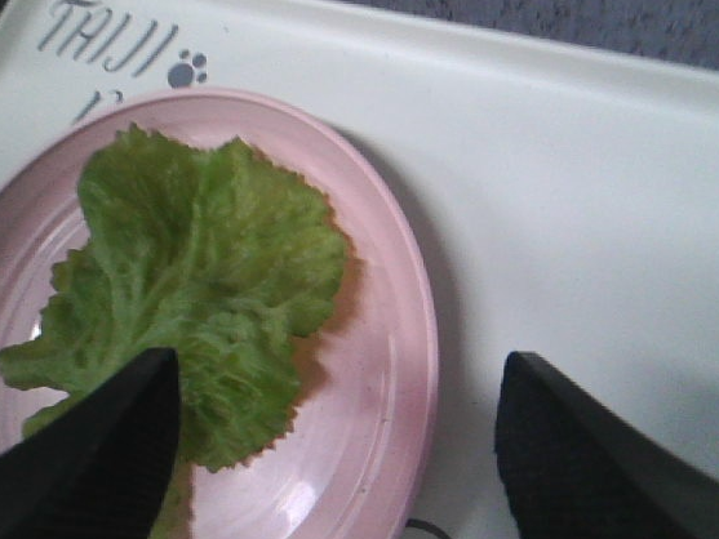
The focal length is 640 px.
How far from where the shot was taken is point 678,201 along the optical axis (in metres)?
0.207

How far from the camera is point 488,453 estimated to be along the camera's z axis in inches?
7.95

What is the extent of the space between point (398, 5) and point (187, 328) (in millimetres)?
161

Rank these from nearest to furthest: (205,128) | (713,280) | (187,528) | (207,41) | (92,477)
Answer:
(92,477), (713,280), (187,528), (205,128), (207,41)

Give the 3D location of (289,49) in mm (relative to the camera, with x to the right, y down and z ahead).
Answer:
(-30, -94, 270)

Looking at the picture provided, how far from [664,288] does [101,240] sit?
0.622ft

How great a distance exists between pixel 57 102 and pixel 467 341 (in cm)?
22.8

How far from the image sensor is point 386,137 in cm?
24.4

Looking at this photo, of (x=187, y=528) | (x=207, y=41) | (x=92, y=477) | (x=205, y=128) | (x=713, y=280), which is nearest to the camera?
(x=92, y=477)

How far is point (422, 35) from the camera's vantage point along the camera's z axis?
0.818 feet

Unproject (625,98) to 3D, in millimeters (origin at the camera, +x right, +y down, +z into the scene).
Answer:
(90, -58, 219)

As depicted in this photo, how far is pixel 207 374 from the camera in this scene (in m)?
0.208

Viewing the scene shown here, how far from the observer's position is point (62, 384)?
0.739ft

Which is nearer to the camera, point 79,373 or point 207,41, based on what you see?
point 79,373

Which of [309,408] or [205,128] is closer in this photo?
[309,408]

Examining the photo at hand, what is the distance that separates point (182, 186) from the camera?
238 millimetres

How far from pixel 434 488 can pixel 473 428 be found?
0.022 meters

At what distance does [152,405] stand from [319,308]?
111 mm

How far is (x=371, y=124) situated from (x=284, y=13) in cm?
7.1

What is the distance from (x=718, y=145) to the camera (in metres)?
0.207

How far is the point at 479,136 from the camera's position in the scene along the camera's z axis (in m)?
0.233

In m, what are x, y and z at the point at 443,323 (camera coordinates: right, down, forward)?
(0.028, 0.018, 0.217)

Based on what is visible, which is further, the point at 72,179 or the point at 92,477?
the point at 72,179
